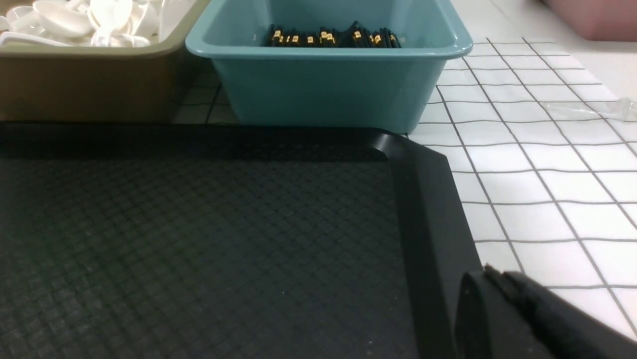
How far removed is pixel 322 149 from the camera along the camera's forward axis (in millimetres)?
393

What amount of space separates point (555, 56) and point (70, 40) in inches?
21.44

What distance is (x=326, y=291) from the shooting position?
0.275 metres

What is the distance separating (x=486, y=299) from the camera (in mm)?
94

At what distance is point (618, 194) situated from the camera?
35.6cm

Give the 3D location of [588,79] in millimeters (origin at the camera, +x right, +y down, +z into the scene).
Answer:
(298, -123, 517)

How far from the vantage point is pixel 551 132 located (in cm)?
42.6

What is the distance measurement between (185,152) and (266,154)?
6.9cm

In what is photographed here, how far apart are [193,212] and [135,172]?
74mm

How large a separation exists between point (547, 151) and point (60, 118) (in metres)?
0.434

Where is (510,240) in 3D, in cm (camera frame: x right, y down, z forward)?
(12.8, 3.7, 31.6)

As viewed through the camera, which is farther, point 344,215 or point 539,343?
point 344,215

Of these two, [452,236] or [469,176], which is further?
[469,176]

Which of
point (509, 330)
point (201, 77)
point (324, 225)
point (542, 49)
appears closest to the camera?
point (509, 330)

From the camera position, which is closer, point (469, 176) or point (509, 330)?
point (509, 330)

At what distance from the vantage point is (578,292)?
0.282m

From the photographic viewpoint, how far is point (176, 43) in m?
0.365

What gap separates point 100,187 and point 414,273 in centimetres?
24.7

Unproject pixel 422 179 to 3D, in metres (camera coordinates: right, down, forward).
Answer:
(0.066, -0.006, 0.316)

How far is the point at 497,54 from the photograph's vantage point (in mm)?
570

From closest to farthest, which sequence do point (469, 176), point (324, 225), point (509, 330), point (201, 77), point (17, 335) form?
point (509, 330) < point (17, 335) < point (324, 225) < point (469, 176) < point (201, 77)

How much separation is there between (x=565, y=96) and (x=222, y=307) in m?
0.417

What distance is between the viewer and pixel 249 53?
0.339 meters
